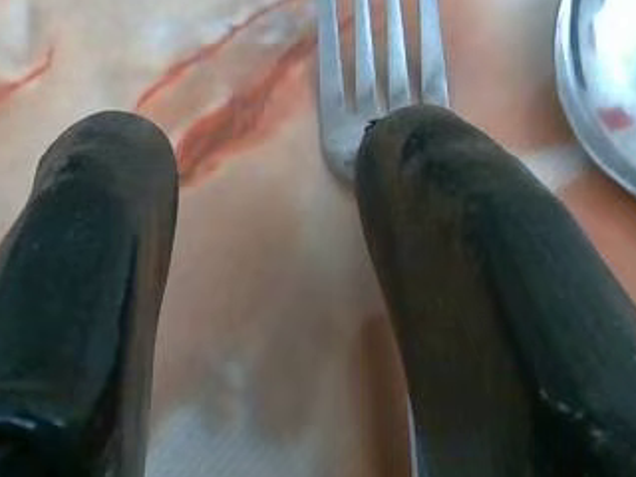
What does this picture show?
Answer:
Two dark gripper fingers are held over a silver fork on an orange and white marbled surface, with part of a shiny, round-edged metal object at the right.
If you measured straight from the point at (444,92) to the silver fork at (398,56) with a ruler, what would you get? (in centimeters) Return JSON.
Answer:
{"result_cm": 1.4}
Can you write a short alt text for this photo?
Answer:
Close-up of a gripper's dark fingers above a metal fork on a marbled surface.
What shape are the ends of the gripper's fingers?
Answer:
The ends of the fingers are rounded.
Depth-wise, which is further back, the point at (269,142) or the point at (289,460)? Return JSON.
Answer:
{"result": "point at (269,142)"}
